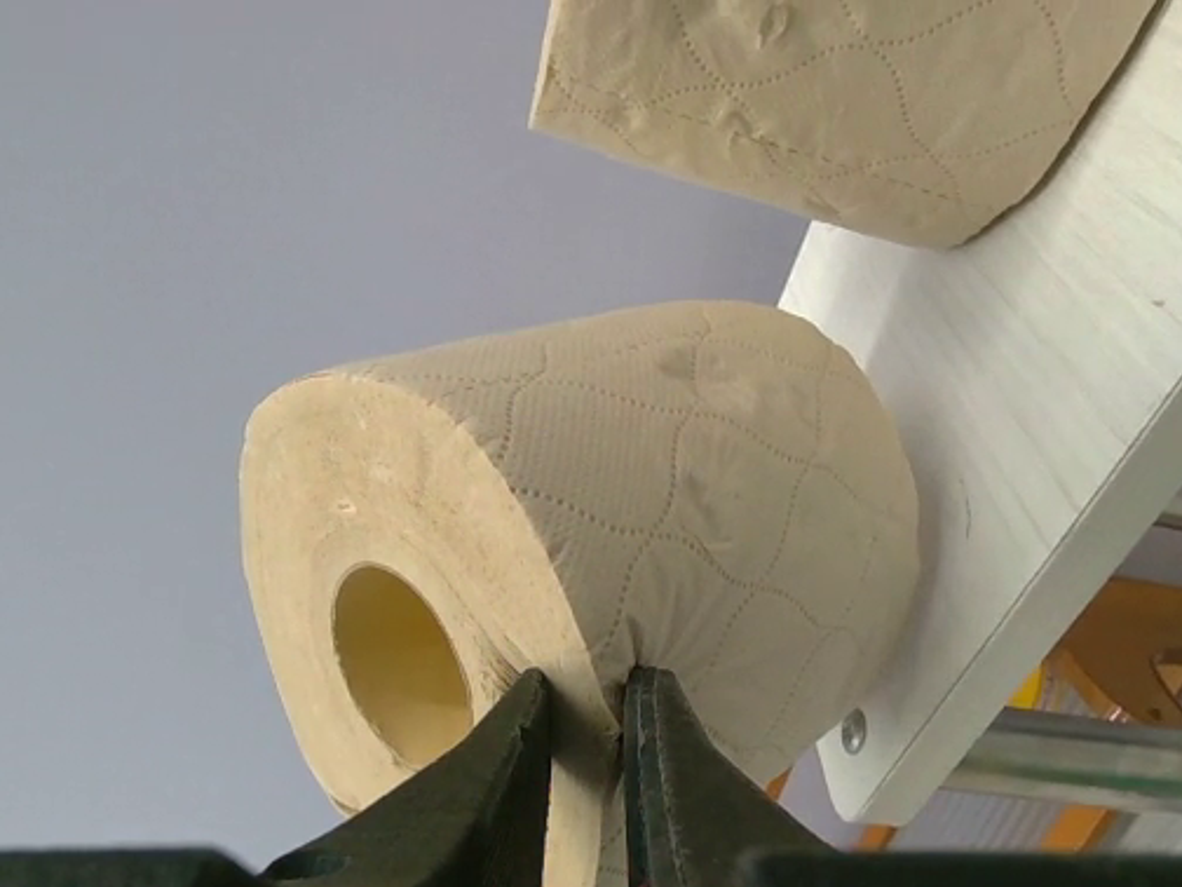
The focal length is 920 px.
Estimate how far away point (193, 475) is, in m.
0.422
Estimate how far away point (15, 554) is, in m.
0.429
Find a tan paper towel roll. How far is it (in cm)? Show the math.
Pixel: (901, 120)
Endpoints: (531, 122), (1082, 122)
Size in the image = 1082 - 531 = 551 px
Actual size ≈ 11.4 cm
Depth = focal length · actual size / size in the image = 920 · 11.4 / 551 = 19.0 cm
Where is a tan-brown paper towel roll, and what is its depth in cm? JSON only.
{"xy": [671, 489], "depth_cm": 14.7}
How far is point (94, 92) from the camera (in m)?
0.339
